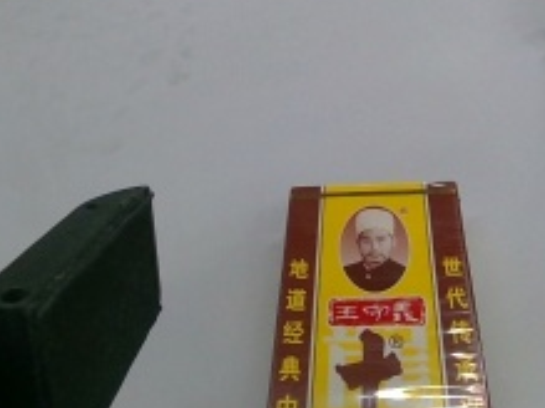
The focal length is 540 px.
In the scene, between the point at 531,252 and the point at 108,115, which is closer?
the point at 531,252

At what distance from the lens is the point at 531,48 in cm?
25.4

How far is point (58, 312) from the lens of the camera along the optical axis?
0.230 feet

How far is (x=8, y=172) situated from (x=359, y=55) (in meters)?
0.179

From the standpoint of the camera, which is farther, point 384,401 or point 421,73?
point 421,73

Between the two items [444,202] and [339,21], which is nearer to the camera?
[444,202]

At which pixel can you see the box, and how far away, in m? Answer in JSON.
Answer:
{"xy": [377, 342], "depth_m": 0.151}

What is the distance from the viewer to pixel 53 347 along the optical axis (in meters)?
0.069

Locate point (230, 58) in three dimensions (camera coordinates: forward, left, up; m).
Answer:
(0.290, 0.022, 0.079)

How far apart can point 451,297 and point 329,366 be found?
0.135ft

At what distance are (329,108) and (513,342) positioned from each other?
132 mm

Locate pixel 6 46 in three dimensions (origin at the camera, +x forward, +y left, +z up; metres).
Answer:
(0.335, 0.160, 0.096)

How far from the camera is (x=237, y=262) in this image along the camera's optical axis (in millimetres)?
205

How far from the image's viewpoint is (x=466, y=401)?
0.137 metres

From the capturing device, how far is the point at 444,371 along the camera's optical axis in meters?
0.142

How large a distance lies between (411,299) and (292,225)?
0.047m

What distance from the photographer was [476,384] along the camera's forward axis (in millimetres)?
139

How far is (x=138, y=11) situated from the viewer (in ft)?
1.108
